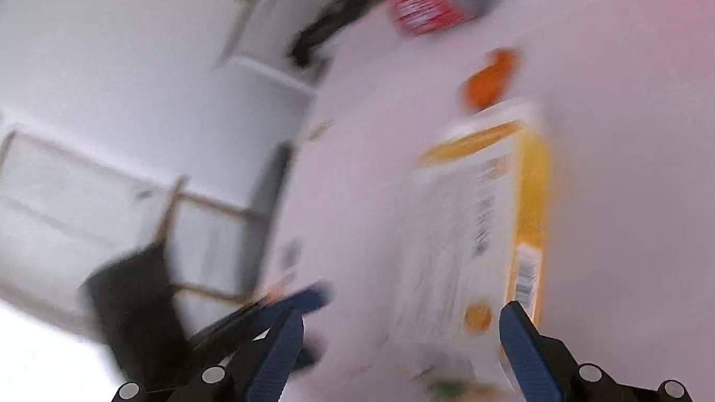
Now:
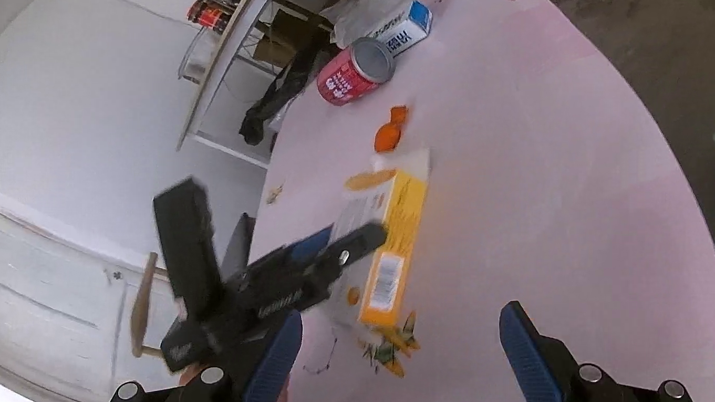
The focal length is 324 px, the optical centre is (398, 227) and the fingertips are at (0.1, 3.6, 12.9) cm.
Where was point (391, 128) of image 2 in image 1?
[493, 76]
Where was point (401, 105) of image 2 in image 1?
[506, 48]
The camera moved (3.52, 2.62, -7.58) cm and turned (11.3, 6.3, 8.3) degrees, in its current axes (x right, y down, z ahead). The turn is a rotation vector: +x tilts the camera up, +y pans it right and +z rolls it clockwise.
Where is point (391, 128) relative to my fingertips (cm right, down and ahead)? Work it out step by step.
In image 1: (493, 76)
Lens distortion: too large to triangulate
Depth: about 30.2 cm
Right of the camera: about -0.6 cm
Down from the camera: about -9.5 cm
From the fingertips = (right, down, depth) - fingertips = (-0.6, -9.5, 30.2) - (0.1, 3.6, 12.9) = (-0.7, -13.1, 17.3) cm
Would the fingertips close on that exact spot? no
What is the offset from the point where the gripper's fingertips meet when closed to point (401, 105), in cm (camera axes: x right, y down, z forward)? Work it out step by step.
In image 1: (506, 48)
Lens distortion: too large to triangulate
Depth: about 31.0 cm
Right of the camera: about 0.4 cm
Down from the camera: about -12.3 cm
From the fingertips = (right, down, depth) - fingertips = (0.4, -12.3, 31.0) - (0.1, 3.6, 12.9) = (0.3, -15.9, 18.1) cm
Would the fingertips close on that exact spot? no
